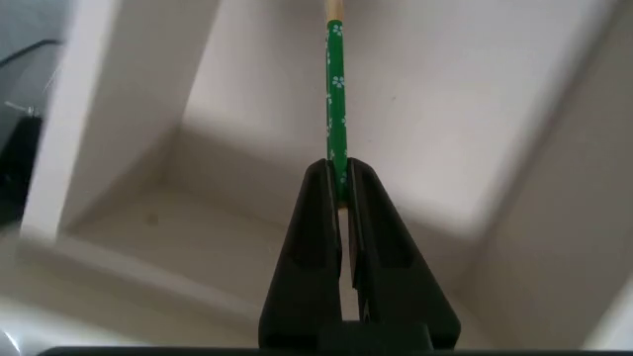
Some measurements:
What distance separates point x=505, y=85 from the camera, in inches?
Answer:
around 11.4 inches
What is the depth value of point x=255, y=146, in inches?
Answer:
around 12.0 inches
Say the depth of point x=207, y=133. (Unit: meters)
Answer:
around 0.301 meters
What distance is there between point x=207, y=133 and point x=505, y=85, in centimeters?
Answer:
around 27.6 centimeters
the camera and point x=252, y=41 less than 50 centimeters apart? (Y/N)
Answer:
Y
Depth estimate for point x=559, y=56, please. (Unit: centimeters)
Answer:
around 28.1 centimeters
